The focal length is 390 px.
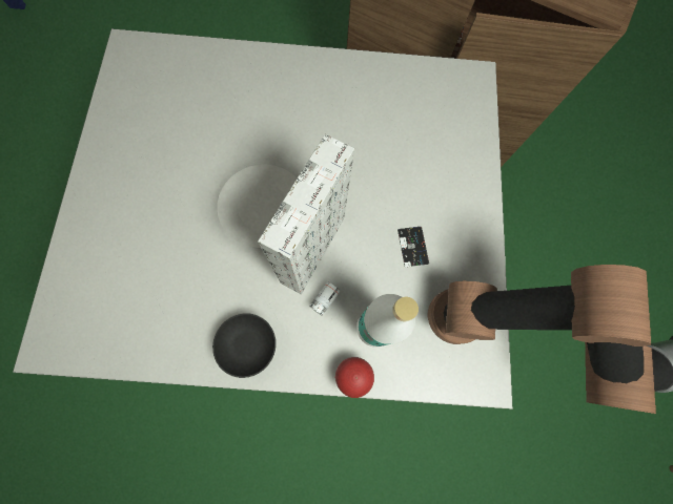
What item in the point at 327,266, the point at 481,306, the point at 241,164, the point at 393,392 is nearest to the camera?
the point at 481,306

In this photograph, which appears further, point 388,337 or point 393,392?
point 393,392

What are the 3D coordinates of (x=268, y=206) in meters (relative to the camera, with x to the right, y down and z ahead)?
(-0.147, -0.099, 0.836)

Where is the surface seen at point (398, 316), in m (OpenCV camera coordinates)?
(0.078, 0.082, 0.487)

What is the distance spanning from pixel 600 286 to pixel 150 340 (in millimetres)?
758

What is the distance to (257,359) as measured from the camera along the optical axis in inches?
29.44

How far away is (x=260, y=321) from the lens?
2.467 ft

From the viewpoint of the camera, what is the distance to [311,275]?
2.616 ft

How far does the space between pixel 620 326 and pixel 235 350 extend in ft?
2.036

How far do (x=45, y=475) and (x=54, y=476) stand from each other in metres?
0.033

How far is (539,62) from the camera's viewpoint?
1065 millimetres

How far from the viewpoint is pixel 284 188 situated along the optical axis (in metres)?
0.845

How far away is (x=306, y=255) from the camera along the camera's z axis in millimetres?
620

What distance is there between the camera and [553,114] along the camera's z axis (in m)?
2.008

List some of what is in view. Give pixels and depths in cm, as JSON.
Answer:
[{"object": "bowl", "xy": [244, 345], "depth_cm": 75.5}, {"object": "card", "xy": [413, 246], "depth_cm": 82.6}, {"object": "plate", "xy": [252, 201], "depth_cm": 83.8}, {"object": "battery", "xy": [324, 298], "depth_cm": 75.7}]

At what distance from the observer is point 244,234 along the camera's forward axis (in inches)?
31.85

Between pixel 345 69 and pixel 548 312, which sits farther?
pixel 345 69

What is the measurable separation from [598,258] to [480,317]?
1521mm
